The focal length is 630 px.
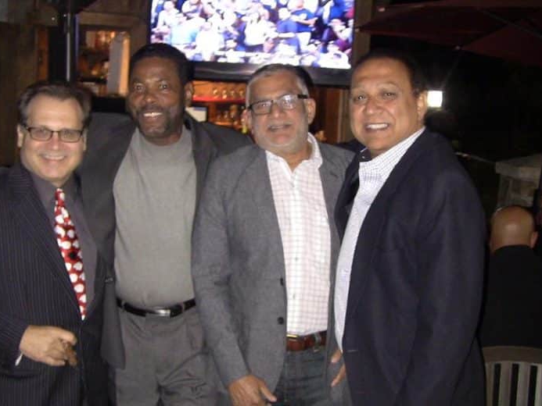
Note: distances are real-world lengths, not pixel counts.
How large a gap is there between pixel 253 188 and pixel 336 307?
54 cm

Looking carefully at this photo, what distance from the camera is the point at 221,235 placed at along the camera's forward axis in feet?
7.76

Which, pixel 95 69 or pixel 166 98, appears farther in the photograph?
pixel 95 69

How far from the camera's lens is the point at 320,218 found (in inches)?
93.9

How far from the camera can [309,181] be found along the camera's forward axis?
8.01ft

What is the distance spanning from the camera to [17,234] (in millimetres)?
1966

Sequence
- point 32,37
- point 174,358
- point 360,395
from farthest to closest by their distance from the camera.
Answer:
point 32,37
point 174,358
point 360,395

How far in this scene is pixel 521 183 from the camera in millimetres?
6749

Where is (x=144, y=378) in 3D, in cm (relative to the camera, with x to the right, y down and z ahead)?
(-54, 75, 269)

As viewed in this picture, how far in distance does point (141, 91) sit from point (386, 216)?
4.30ft

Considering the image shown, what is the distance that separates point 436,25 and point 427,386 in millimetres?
3832

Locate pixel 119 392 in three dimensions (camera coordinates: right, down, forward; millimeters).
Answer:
(-647, 809, 2688)

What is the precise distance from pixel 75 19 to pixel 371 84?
217 cm

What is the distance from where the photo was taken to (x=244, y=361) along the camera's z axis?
2.31 m

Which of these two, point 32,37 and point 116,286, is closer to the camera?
point 116,286

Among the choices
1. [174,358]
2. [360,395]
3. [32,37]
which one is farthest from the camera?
[32,37]

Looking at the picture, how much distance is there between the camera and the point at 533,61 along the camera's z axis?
566 cm

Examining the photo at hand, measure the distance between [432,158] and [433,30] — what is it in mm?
3594

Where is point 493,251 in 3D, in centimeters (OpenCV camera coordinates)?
(116, 26, 333)

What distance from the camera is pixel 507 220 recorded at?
322cm

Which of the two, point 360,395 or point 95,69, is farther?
point 95,69

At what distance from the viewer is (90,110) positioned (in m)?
2.28

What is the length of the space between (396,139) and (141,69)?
4.00ft
